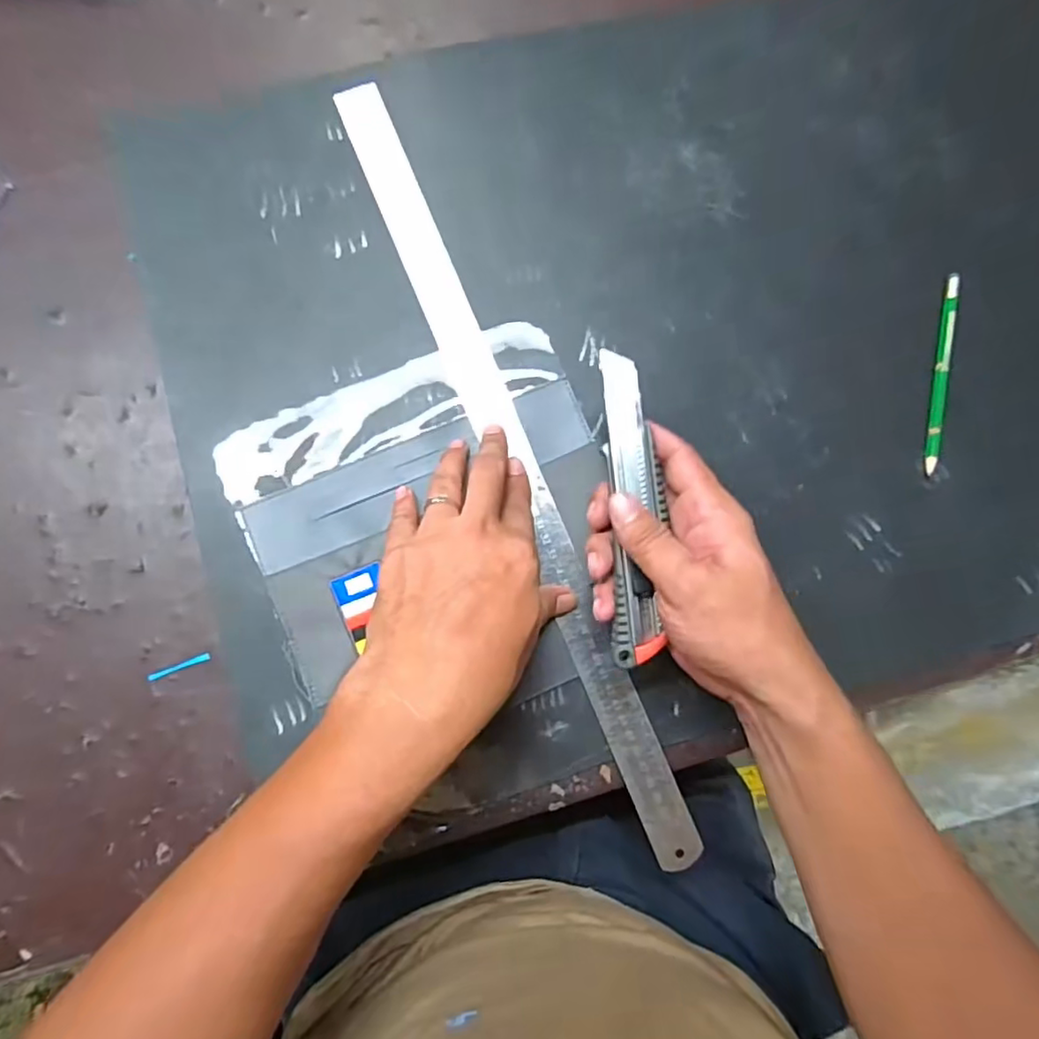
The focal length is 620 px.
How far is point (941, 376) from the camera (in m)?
0.406
